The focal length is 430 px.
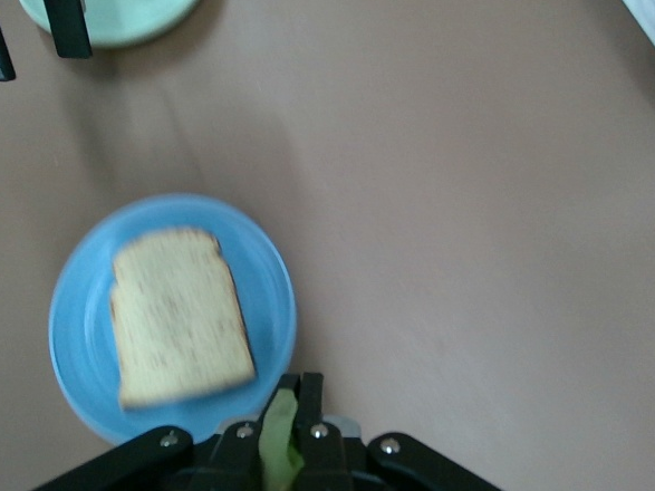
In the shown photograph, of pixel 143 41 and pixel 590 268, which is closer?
pixel 590 268

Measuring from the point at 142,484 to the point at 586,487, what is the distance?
0.351 metres

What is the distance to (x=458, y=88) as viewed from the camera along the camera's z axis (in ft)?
1.285

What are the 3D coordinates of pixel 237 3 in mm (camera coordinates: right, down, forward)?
(-89, -237, 420)

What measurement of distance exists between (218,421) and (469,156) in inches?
11.87

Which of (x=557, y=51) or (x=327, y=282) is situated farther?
(x=557, y=51)

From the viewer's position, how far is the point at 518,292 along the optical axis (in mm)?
354

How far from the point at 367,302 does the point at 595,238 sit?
0.654 ft

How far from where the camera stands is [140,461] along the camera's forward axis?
0.340ft

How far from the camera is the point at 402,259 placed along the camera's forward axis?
0.363 metres

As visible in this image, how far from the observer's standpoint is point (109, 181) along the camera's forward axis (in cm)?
38.8

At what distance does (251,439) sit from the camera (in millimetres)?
114

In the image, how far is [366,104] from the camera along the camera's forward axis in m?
0.393

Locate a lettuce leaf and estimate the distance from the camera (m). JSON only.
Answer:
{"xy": [280, 444], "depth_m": 0.115}

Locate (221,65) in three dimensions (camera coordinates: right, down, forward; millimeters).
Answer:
(-100, -171, 407)

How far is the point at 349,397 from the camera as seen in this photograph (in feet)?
1.126

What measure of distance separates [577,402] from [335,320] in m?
0.200
